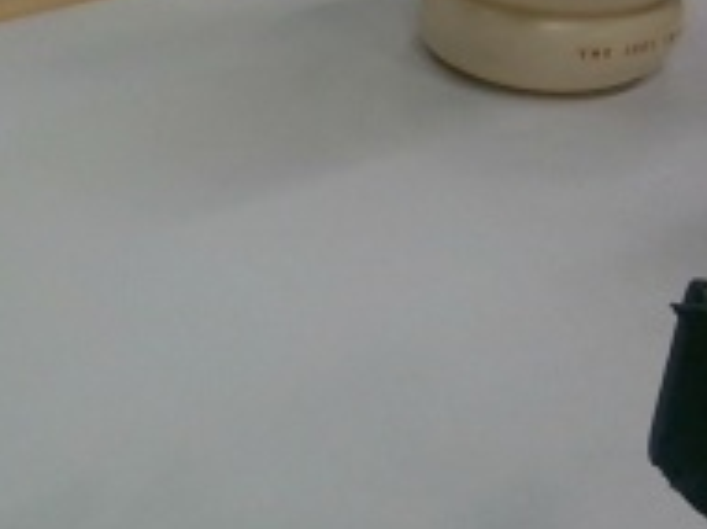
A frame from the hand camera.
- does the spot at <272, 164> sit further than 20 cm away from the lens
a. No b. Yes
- b
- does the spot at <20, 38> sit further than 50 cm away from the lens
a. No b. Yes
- a
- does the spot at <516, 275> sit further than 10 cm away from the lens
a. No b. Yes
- b
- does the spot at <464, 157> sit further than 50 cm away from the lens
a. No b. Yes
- a
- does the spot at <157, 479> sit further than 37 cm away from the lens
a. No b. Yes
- a
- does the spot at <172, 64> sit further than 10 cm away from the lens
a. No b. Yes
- b
